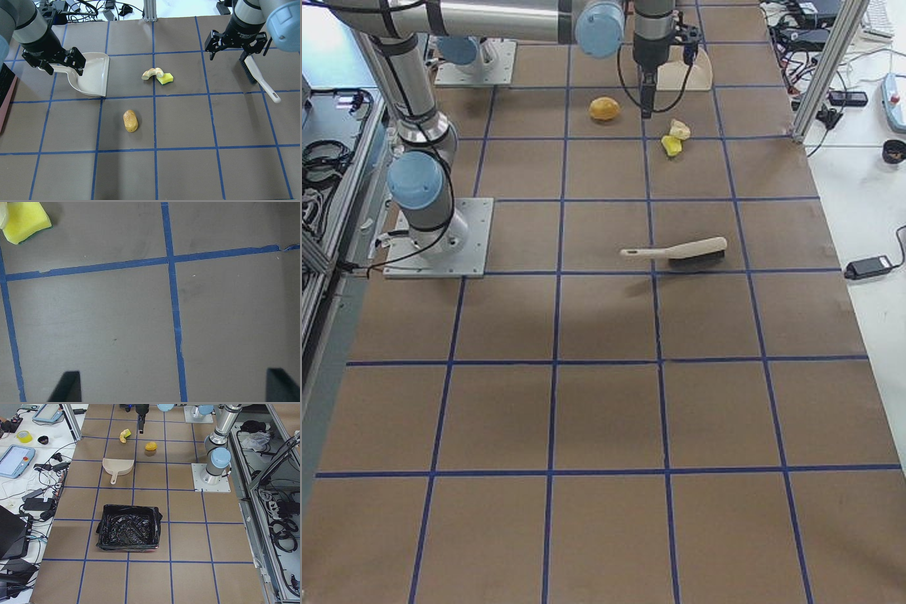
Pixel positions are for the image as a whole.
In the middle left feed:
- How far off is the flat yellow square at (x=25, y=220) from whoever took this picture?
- 40.5 centimeters
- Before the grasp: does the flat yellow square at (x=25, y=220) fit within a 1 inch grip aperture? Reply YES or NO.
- NO
